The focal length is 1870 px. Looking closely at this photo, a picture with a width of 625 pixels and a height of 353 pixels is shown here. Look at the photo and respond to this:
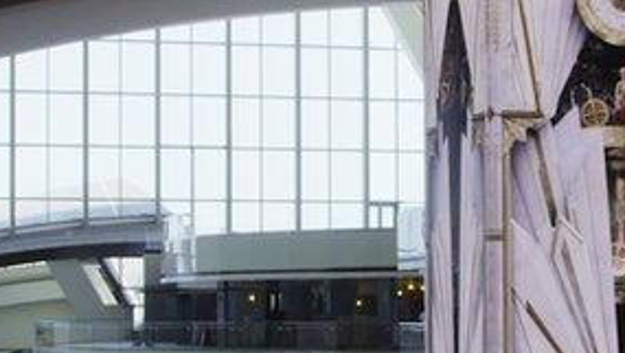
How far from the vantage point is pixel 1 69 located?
52070 mm

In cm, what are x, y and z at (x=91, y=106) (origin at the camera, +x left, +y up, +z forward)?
(612, 194, 5220)

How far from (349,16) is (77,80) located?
784cm

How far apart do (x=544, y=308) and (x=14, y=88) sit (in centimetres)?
3429

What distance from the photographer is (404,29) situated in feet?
162

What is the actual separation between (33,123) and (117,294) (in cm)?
526

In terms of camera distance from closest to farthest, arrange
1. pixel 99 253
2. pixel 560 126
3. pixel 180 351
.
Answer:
1. pixel 560 126
2. pixel 180 351
3. pixel 99 253

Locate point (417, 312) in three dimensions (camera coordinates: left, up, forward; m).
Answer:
(-2.01, -2.60, 35.67)

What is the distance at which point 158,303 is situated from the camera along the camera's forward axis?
44.8 metres

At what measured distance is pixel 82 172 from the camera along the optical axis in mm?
52258

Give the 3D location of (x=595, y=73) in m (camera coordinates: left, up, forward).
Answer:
(-3.01, 1.10, 19.85)

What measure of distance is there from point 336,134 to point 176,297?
34.5 ft

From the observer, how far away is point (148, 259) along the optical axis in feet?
152

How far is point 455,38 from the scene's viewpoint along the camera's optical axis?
20.4 m

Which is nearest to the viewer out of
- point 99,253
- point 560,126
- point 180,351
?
point 560,126

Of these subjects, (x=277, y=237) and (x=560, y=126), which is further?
(x=277, y=237)

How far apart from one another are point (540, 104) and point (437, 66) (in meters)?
1.73

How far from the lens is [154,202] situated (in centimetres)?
5232

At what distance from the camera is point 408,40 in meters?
49.9

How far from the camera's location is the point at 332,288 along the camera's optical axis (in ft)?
122

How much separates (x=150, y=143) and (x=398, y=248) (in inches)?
735

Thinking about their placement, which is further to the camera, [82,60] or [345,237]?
[82,60]

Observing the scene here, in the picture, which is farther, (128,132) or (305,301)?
(128,132)
